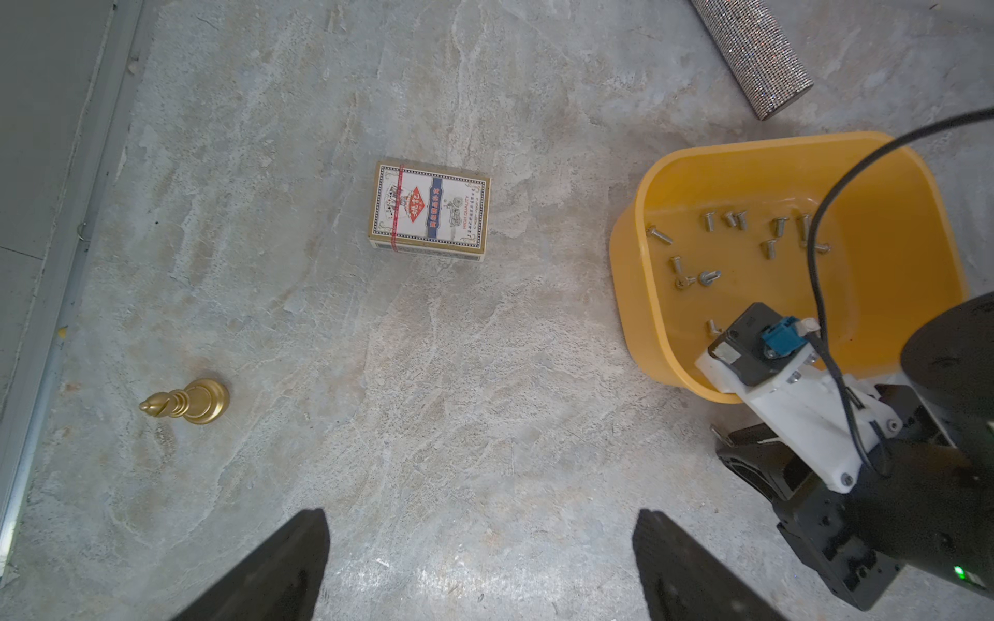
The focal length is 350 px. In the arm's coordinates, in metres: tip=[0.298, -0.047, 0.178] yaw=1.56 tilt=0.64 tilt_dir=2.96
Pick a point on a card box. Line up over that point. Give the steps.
Card box: at (428, 212)
Going straight down, the gripper lands at: (455, 436)
Error right in the picture ≈ -0.023 m
Error up in the picture ≈ 0.154 m
Picture right, in the arm's axes = (cos(yaw), sin(yaw)) = (cos(1.56), sin(1.56)) = (0.011, 1.000)
Picture up, in the arm's axes = (-sin(yaw), cos(yaw)) = (-1.000, 0.011)
Move = error right * picture right + error up * picture up = -0.023 * (0.011, 1.000) + 0.154 * (-1.000, 0.011) = (-0.154, -0.021) m
New position = tip + move = (0.298, -0.047) + (-0.154, -0.021) = (0.144, -0.068) m
Distance to move = sqrt((-0.154)^2 + (-0.021)^2) = 0.155 m
Lined up before moving (within 0.02 m)? 0.155 >= 0.02, so no
